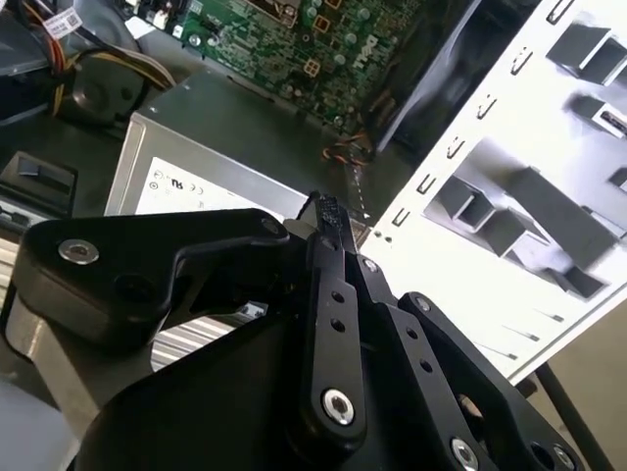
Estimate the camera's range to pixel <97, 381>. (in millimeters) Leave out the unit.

62

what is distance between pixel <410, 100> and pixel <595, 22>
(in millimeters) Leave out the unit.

224

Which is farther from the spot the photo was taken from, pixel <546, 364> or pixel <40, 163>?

pixel <546, 364>

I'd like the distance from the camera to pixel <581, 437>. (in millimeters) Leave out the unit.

1368

